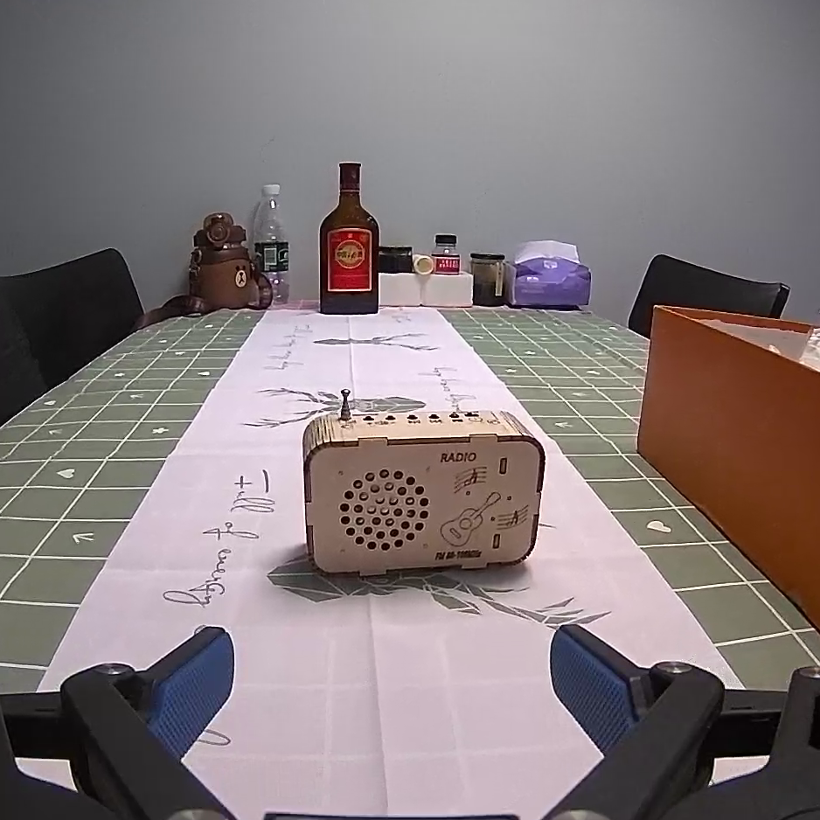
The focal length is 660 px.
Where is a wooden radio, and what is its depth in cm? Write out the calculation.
Pixel: (399, 491)
Opposite edges: (304, 479), (539, 496)
Span in pixels = √((539 - 304)² + (496 - 479)²) = 236 px
Physical span ≈ 11.4 cm
Depth = focal length · physical span / span in pixels = 660 · 11.4 / 236 = 31.9 cm
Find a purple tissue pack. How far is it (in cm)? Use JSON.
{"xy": [541, 282], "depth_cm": 113.4}
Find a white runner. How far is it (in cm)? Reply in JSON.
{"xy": [399, 697], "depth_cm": 24.5}
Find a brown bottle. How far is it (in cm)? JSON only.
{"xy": [346, 234], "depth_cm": 100.0}
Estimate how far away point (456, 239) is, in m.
1.161
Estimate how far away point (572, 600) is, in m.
0.306
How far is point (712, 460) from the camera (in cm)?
38.2
